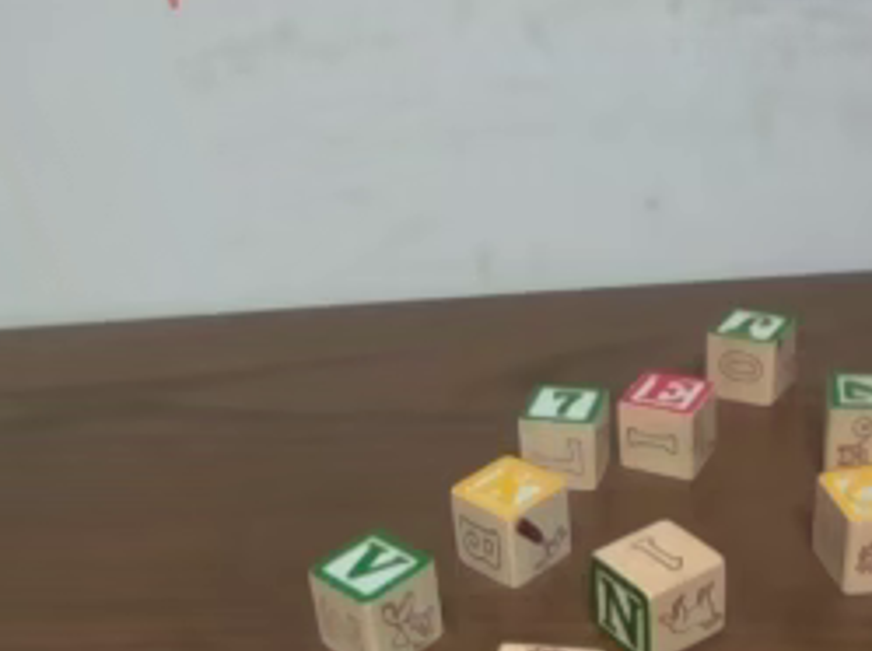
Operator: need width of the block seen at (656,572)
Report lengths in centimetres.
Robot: The real width of the block seen at (656,572) is roughly 4.5 cm.
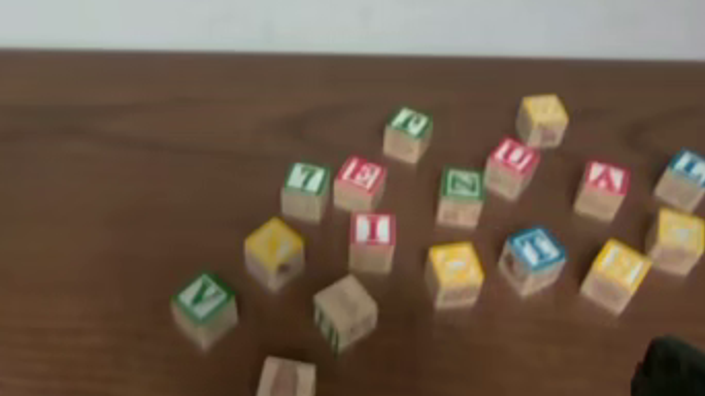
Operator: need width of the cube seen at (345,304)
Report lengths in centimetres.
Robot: The real width of the cube seen at (345,304) is roughly 3.6 cm.
